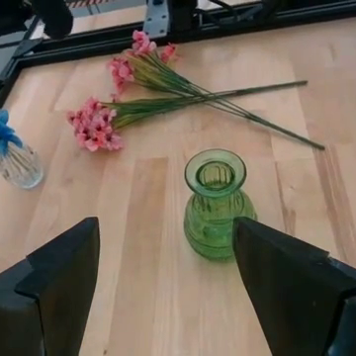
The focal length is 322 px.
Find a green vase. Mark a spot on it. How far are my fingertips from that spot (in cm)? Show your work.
Where the fingertips would meet: pixel (167, 237), depth ≈ 11.0 cm
Green vase: pixel (216, 202), depth ≈ 28.1 cm
Ahead = object depth - fingertip depth = 28.1 - 11.0 = 17.1 cm
Right of the fingertips ≈ 5.9 cm
Down from the fingertips ≈ -0.1 cm
Straight-line distance = sqrt(ahead^2 + right^2 + down^2) = sqrt(17.1^2 + 5.9^2 + (-0.1)^2) = 18.1 cm
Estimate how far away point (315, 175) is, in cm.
39.0
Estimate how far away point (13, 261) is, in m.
0.42
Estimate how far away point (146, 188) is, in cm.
44.2
